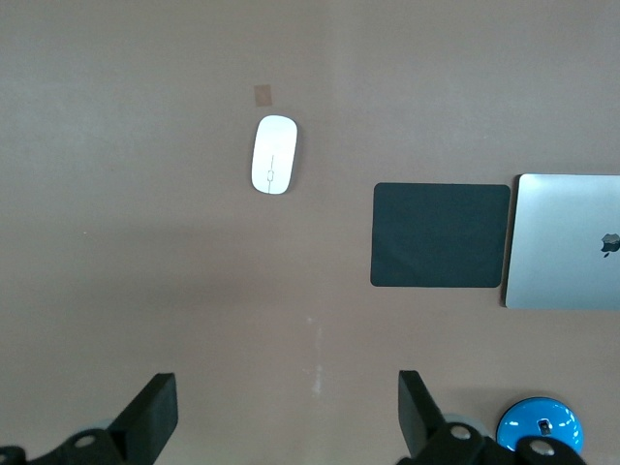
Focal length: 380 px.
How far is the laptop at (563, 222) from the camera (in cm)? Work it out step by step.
True span ≈ 21.2 cm
Edges: (562, 308), (564, 174)
Span in the image = √((564 - 562)² + (308 - 174)²) = 134 px
Distance = focal length · true span / span in the image = 380 · 21.2 / 134 = 60.1 cm
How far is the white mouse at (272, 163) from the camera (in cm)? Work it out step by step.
True span ≈ 11.3 cm
Edges: (268, 193), (279, 116)
Span in the image = √((279 - 268)² + (193 - 116)²) = 78 px
Distance = focal length · true span / span in the image = 380 · 11.3 / 78 = 55.1 cm
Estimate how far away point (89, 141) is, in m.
0.558
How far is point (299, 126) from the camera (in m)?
0.552
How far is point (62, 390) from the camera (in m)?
0.634
